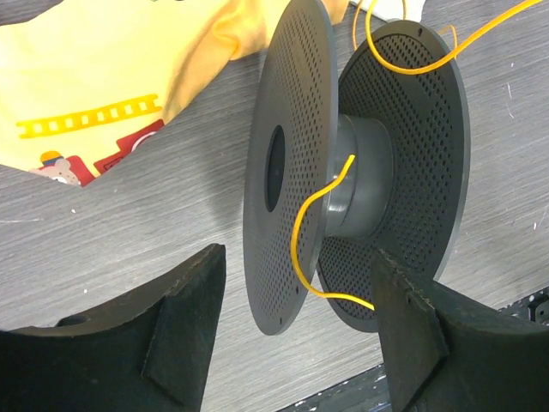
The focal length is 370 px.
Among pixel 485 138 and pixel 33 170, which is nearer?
pixel 33 170

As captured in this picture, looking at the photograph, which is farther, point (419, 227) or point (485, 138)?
point (485, 138)

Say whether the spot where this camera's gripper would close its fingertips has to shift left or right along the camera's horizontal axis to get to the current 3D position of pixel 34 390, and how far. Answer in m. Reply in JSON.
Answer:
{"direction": "left", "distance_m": 0.040}

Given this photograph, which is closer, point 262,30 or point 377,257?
point 377,257

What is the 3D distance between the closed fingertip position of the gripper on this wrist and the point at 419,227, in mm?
71

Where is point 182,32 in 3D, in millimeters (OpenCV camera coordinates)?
(-64, -121, 264)

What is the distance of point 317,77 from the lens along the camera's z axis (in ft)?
0.520

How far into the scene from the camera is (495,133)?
0.376m

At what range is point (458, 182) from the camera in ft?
0.515

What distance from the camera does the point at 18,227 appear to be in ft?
1.017

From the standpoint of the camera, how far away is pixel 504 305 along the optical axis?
45.0 centimetres

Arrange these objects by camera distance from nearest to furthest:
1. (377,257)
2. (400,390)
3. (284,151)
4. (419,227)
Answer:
(400,390)
(377,257)
(419,227)
(284,151)

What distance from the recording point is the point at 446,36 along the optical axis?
1.101 ft

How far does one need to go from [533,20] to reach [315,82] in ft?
1.091

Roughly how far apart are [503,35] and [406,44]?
0.735ft

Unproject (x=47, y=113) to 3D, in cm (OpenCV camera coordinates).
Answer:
(-15.6, -6.4, 26.6)

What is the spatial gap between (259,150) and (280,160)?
0.137 ft

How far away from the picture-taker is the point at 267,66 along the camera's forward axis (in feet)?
0.811

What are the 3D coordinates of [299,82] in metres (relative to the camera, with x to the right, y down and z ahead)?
(0.012, -0.059, 0.179)

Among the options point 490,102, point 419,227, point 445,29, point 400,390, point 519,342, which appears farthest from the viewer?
point 490,102

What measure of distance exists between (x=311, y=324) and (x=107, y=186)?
0.242 m

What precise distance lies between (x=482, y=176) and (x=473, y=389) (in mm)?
388

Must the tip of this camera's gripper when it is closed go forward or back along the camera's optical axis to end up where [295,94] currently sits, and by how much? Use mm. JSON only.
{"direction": "forward", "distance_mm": 34}

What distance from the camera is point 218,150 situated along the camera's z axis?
0.324 metres

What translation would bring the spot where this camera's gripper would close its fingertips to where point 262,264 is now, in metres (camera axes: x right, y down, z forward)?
(-0.015, 0.015, 0.066)

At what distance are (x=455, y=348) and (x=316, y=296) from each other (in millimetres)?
330

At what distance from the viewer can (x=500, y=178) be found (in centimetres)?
39.4
